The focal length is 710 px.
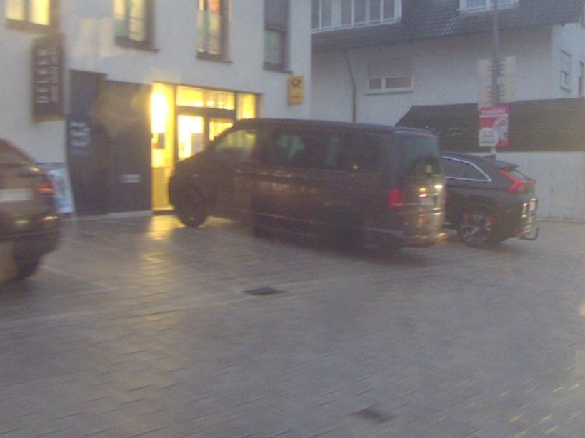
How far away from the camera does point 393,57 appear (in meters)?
29.4

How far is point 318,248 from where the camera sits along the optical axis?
11.2 meters

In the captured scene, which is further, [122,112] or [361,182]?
[122,112]

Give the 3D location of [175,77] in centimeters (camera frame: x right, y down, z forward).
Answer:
(-248, -291, 1487)

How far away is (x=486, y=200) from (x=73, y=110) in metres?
7.73

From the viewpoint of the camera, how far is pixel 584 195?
2356 centimetres

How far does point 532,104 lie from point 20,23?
63.7 feet

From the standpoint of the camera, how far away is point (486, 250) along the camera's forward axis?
521 inches

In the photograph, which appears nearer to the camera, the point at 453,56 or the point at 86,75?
the point at 86,75

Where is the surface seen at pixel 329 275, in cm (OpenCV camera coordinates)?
(42, 67, 902)

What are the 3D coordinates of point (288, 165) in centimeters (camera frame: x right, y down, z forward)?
(-9, -81, 1134)

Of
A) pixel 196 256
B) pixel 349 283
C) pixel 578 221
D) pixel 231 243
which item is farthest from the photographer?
pixel 578 221

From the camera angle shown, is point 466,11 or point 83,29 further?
point 466,11

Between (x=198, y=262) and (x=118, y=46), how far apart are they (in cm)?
628

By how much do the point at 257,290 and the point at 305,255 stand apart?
8.12ft

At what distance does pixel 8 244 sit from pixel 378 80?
995 inches

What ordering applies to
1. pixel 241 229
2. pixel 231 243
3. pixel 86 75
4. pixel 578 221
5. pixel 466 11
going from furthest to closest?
pixel 466 11, pixel 578 221, pixel 86 75, pixel 241 229, pixel 231 243

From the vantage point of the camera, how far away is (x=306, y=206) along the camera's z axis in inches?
441

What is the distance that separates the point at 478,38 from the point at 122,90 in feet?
58.3

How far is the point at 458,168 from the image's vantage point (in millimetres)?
14127

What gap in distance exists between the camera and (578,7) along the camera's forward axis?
25.8m

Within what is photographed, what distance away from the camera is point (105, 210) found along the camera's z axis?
43.9ft

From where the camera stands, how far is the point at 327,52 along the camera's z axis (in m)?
30.6
